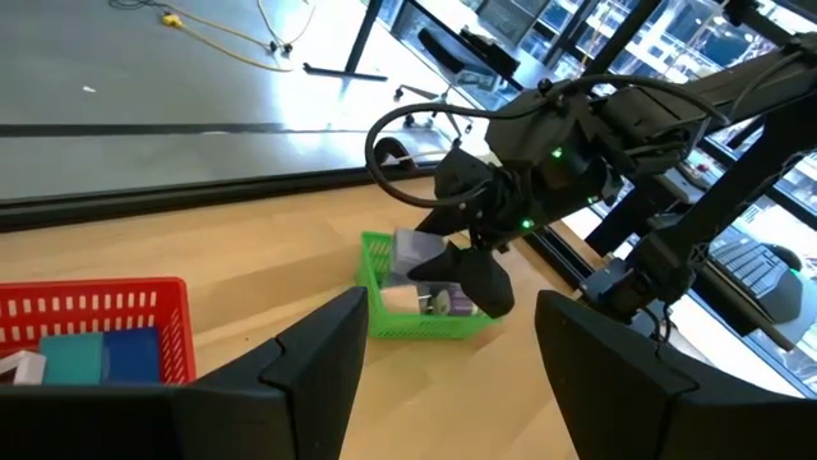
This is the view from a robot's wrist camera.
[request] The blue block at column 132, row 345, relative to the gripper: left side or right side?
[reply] My answer: left.
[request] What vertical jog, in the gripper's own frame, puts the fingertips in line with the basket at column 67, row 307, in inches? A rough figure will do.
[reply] The up/down move of the end effector in its own frame that lines it up with the basket at column 67, row 307 is 4 in down.
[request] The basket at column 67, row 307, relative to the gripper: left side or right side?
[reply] My answer: left.
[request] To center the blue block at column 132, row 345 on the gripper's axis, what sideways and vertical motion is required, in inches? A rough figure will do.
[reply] Move 9 in to the left and 5 in down.
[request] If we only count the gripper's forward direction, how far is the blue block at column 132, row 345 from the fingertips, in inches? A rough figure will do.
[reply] 6 in ahead.
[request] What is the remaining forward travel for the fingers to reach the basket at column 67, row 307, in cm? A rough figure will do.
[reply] About 15 cm.
